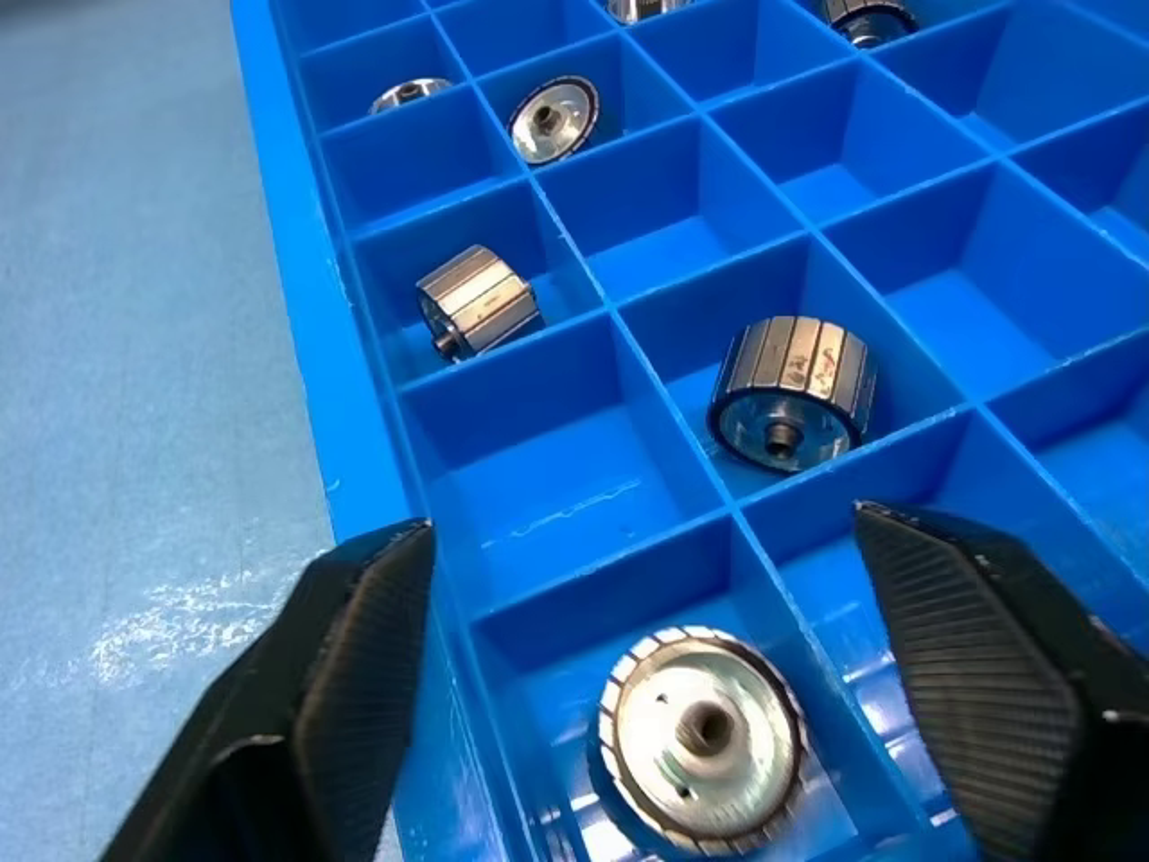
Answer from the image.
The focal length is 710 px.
The metal roller at pixel column 792, row 403 width?
[A] 0.033 m
[B] 0.019 m
[C] 0.056 m
[D] 0.096 m
[A] 0.033 m

How far is the bright blue plastic compartment tray at pixel column 936, row 193 from me, looking through this camera?
[A] 0.178 m
[B] 0.100 m
[A] 0.178 m

